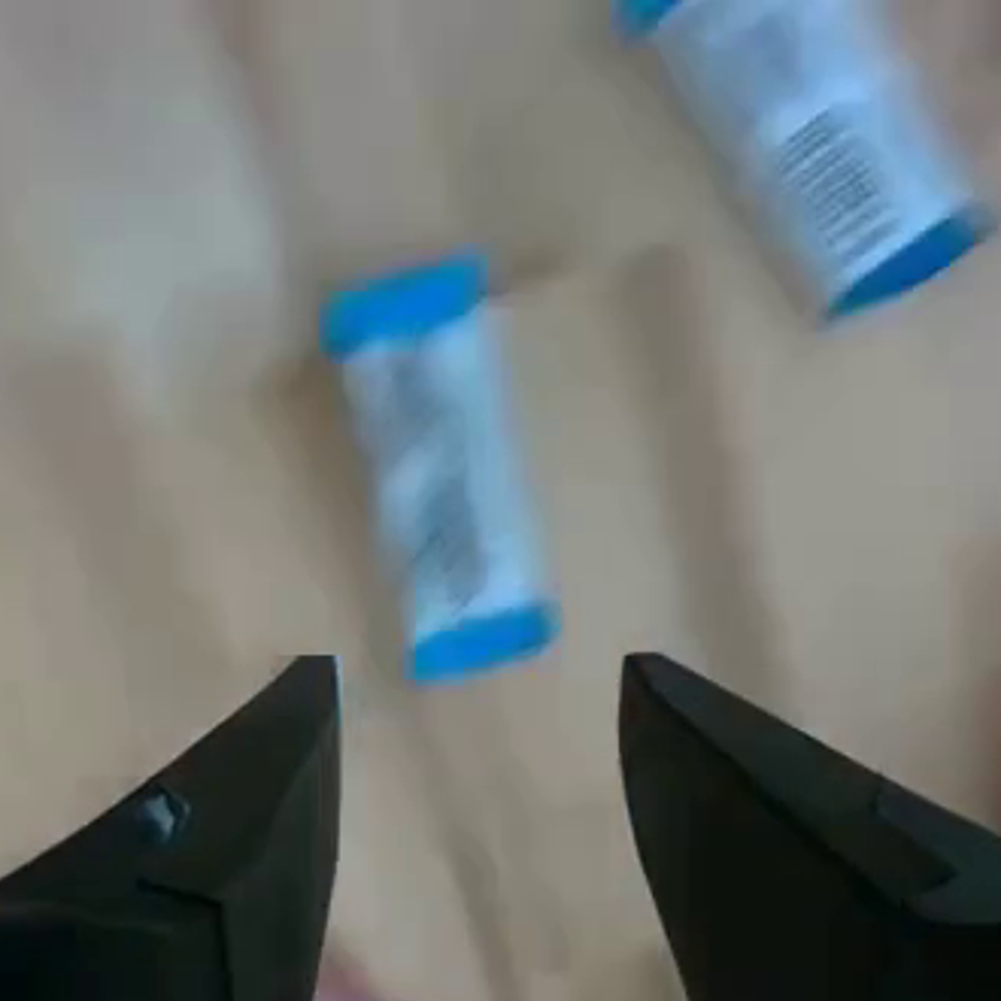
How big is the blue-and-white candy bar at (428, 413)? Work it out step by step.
Actual size ≈ 9.4 cm
Opposite edges: (396, 272), (487, 668)
Apparent size = sqrt((487 - 396)^2 + (668 - 272)^2) = 406 px
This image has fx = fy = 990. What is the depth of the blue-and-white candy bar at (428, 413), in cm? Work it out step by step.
Depth = focal length * actual size / apparent size = 990 * 9.4 / 406 = 22.9 cm
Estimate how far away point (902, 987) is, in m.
0.06
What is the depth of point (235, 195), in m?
0.21
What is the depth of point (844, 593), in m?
0.24
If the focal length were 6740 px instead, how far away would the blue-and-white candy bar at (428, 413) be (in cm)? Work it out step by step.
Depth = focal length * actual size / apparent size = 6740 * 9.4 / 406 = 156.0 cm
